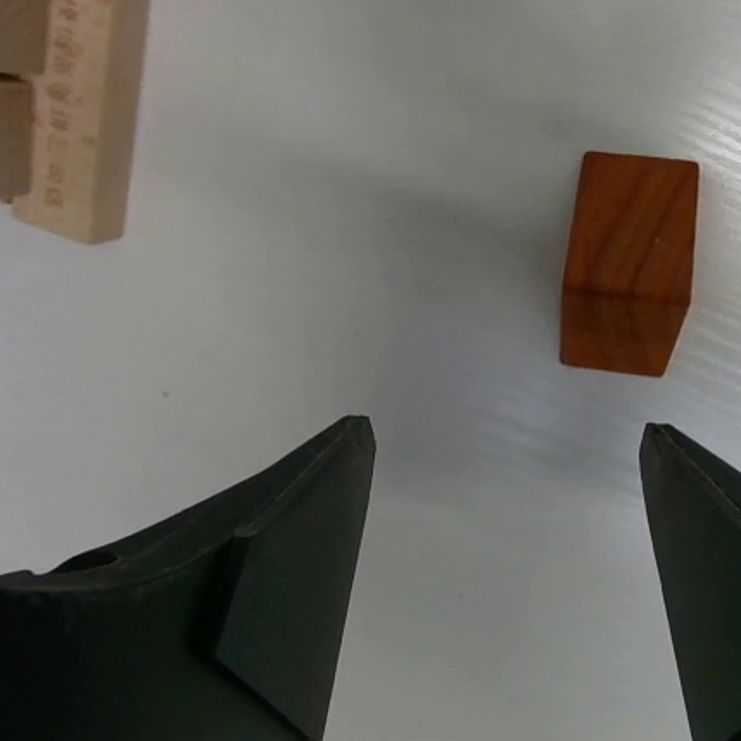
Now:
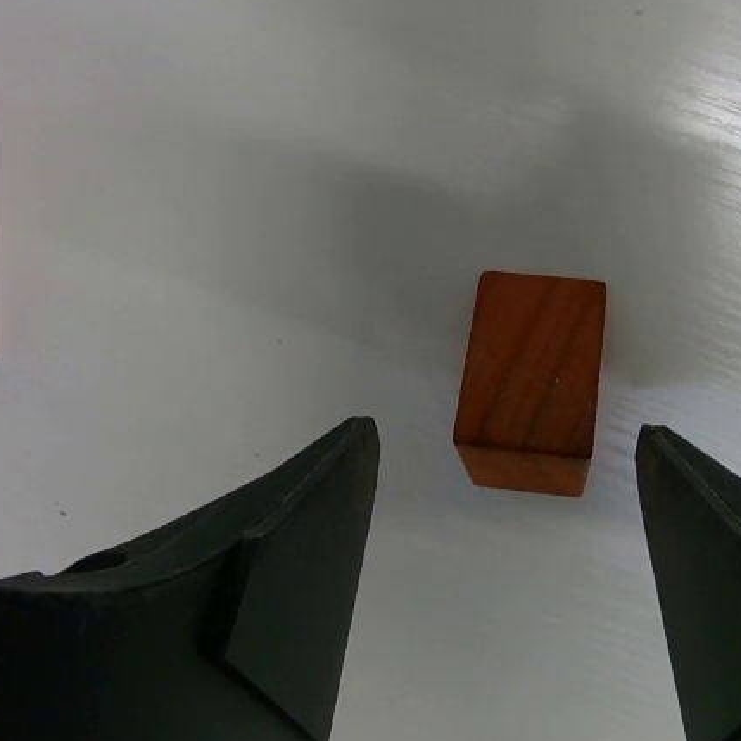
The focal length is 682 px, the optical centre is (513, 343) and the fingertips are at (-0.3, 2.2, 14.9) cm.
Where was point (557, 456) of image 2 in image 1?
[657, 305]
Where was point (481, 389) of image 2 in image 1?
[586, 246]
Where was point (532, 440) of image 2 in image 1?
[635, 288]
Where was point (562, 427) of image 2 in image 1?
[662, 278]
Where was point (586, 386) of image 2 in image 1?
[683, 245]
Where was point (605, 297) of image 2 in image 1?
[698, 175]
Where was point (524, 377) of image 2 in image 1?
[626, 237]
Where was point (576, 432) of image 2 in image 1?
[675, 283]
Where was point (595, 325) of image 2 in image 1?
[690, 196]
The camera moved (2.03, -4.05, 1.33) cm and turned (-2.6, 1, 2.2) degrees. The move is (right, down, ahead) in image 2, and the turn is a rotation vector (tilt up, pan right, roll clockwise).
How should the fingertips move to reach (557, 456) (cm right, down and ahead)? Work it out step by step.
Match in image 1: (657, 305)
Lens distortion: small
Without the rotation = (657, 305) rotated by (2.6, -1, -2.2) degrees = (643, 269)
Disparity in y = 269 − 456 = -187 px
Pixels from centre = 269 − 343 = -74 px
Depth = (focal length × move down − pixels from centre × move ahead) / disparity = (682 × (-4.05) − (-74) × 1.33) / (-187) = (-2762.1 − (-98.42)) / (-187) = -2663.68 / (-187) = 14.2 cm
Right of the camera = (x − centre x) × depth / focal length = (557 − 513) × 14.2 / 682 = 0.9 cm
Down from the camera = (y − centre y) × depth / focal length = (456 − 343) × 14.2 / 682 = 2.4 cm
Offset = (right, down, depth) − fingertips = (0.9, 2.4, 14.2) − (-0.3, 2.2, 14.9) = (1.2, 0.2, -0.7) cm
Would the fingertips close on that exact spot? yes
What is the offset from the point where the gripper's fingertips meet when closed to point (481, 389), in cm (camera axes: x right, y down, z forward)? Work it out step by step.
Match in image 1: (586, 246)
Lens distortion: small
Without the rotation = (586, 246) rotated by (2.6, -1, -2.2) degrees = (570, 212)
Disparity in y = 212 − 389 = -177 px
Pixels from centre = 212 − 343 = -131 px
Depth = (focal length × move down − pixels from centre × move ahead) / disparity = (682 × (-4.05) − (-131) × 1.33) / (-177) = (-2762.1 − (-174.23)) / (-177) = -2587.87 / (-177) = 14.6 cm
Right of the camera = (x − centre x) × depth / focal length = (481 − 513) × 14.6 / 682 = -0.7 cm
Down from the camera = (y − centre y) × depth / focal length = (389 − 343) × 14.6 / 682 = 1.0 cm
Offset = (right, down, depth) − fingertips = (-0.7, 1.0, 14.6) − (-0.3, 2.2, 14.9) = (-0.4, -1.2, -0.3) cm
Would the fingertips close on that exact spot? maybe
